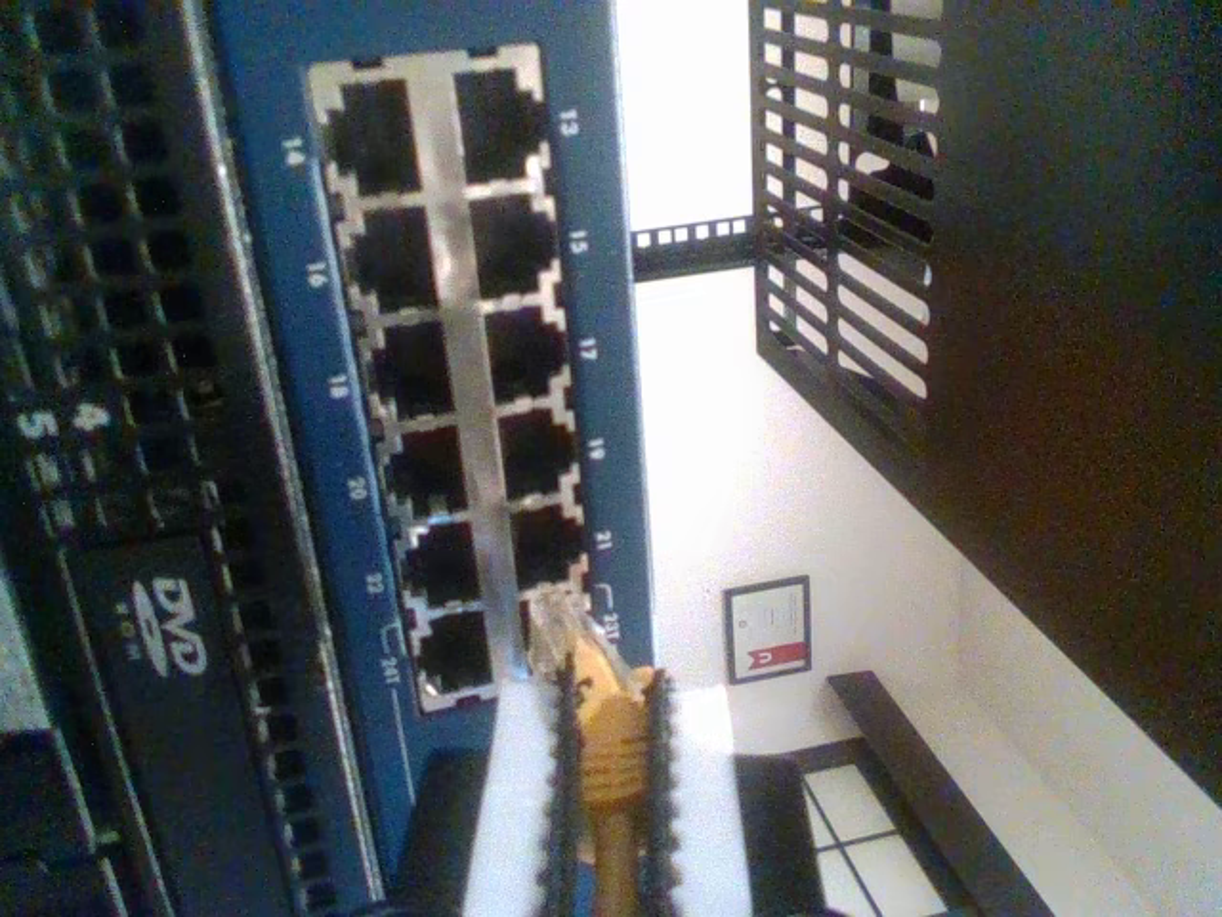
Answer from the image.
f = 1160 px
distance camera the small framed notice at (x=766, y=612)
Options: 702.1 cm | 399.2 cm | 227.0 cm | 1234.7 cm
399.2 cm

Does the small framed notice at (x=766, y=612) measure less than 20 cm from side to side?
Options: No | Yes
No

